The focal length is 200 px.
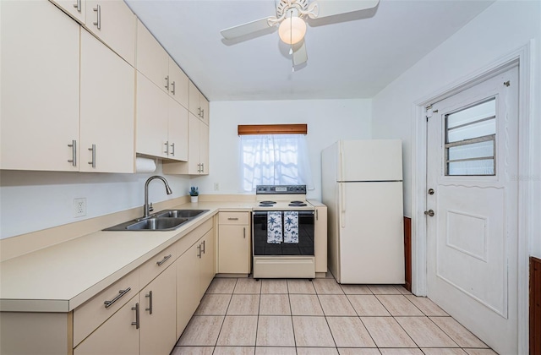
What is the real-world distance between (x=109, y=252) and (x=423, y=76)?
2898 mm

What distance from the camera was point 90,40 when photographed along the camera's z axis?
1.08 meters

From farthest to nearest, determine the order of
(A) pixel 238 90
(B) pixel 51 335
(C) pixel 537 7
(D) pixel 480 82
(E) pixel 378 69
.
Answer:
1. (A) pixel 238 90
2. (E) pixel 378 69
3. (D) pixel 480 82
4. (C) pixel 537 7
5. (B) pixel 51 335

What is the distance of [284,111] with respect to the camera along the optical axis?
10.1 feet

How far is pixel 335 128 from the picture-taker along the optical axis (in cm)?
307

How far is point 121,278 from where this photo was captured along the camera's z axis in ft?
2.99

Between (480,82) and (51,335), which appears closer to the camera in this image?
(51,335)

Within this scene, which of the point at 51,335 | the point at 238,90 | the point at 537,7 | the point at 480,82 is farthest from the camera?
the point at 238,90

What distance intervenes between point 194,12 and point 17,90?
114cm

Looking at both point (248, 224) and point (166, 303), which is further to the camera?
point (248, 224)

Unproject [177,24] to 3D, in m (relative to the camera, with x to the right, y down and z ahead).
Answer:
(-0.71, -1.16, 1.53)

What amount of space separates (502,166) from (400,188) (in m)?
0.86

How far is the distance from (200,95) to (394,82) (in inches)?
97.2

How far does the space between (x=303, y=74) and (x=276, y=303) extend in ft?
8.02

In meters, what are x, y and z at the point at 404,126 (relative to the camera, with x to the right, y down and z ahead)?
(1.52, -0.58, 2.29)

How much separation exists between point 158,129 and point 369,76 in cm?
235

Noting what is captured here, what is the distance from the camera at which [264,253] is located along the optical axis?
7.93 ft

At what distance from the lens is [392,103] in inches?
98.8

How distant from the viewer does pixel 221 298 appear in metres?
2.09

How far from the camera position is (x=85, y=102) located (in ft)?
3.47

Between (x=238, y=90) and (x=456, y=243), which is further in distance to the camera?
(x=238, y=90)

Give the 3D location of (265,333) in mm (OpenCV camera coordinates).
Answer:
(-44, 1255, 1627)

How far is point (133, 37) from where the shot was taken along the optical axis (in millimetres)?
1413
